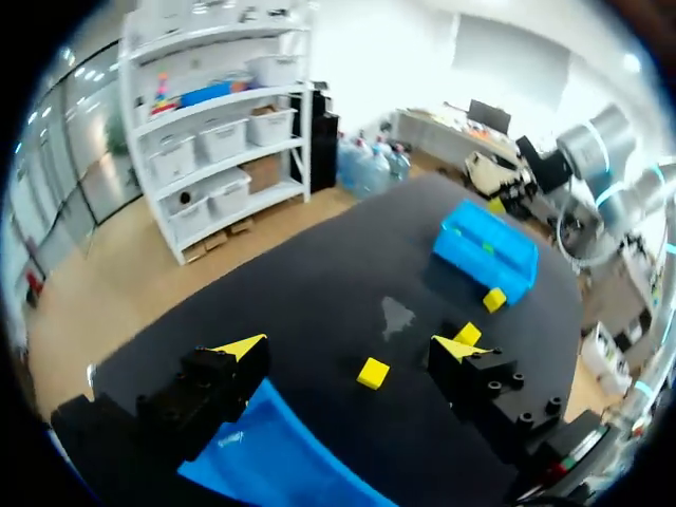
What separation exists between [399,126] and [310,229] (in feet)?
10.146

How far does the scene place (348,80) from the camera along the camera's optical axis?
1.736m

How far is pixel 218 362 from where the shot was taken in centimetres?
6.4

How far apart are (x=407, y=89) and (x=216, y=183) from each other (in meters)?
2.576

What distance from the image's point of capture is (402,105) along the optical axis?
2.372 meters

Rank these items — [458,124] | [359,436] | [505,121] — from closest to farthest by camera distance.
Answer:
[359,436]
[505,121]
[458,124]

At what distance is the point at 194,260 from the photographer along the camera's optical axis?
126.4 cm

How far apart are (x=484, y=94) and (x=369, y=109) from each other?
4.868 feet

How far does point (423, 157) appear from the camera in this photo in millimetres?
2636

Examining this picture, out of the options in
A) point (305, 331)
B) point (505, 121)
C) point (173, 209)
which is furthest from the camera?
point (505, 121)

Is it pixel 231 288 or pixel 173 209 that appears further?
pixel 173 209

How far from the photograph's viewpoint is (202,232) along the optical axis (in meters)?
1.236

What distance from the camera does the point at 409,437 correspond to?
0.211 metres

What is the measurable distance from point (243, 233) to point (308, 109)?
991mm

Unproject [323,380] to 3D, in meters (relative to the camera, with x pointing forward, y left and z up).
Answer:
(0.263, 0.033, -0.163)

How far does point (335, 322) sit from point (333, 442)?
0.177 m

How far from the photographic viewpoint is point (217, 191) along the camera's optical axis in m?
1.178

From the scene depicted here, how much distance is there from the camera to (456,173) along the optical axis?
2.378m

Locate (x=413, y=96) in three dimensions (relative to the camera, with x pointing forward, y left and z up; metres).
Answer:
(2.364, -0.896, 2.216)

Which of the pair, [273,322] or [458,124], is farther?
[458,124]

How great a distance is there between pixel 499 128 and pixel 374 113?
1435 mm

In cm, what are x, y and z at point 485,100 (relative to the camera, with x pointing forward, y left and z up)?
(179.8, -166.3, 190.8)

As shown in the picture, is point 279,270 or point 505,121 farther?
point 505,121
